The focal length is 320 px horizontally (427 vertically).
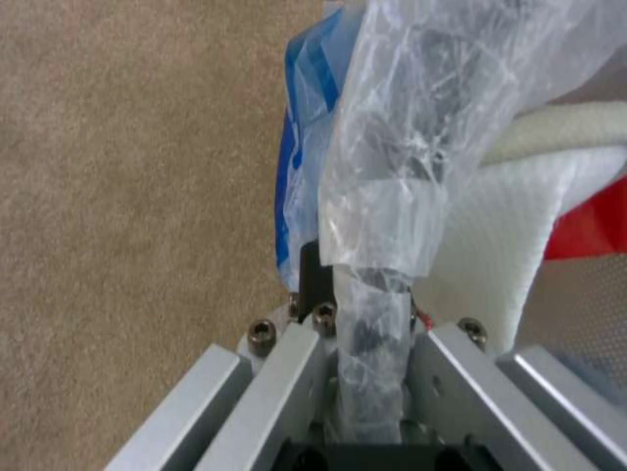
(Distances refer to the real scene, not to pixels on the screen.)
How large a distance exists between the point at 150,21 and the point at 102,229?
0.21 meters

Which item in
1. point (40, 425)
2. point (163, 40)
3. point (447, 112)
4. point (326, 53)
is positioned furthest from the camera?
point (163, 40)

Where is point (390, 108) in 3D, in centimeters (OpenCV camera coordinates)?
(2.3, -2.9, 9.4)

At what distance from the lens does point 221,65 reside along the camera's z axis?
1.378 feet

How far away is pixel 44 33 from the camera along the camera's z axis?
1.207ft

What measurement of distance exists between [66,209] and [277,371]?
0.36 metres

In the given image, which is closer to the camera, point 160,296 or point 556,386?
point 556,386

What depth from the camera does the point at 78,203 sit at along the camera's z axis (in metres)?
0.34

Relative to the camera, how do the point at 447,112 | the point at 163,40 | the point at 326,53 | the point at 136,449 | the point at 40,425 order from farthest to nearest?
the point at 163,40
the point at 40,425
the point at 326,53
the point at 447,112
the point at 136,449

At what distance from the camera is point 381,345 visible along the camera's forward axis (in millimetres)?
91

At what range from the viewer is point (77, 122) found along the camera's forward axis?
355 millimetres

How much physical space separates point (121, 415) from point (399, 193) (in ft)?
1.08

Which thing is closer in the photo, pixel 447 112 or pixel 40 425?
pixel 447 112

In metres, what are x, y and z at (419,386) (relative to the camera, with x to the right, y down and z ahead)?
(0.032, 0.033, 0.094)

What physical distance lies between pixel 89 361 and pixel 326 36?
1.051 ft

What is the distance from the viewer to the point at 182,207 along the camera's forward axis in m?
0.37

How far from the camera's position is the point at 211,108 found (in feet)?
1.32

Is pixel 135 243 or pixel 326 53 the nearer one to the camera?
pixel 326 53

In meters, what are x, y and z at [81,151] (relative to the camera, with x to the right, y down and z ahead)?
(-0.255, -0.071, 0.350)

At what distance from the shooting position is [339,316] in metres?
0.10

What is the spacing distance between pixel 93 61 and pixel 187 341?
27.5 centimetres

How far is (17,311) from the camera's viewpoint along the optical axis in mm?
302

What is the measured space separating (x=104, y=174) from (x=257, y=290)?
0.20 m
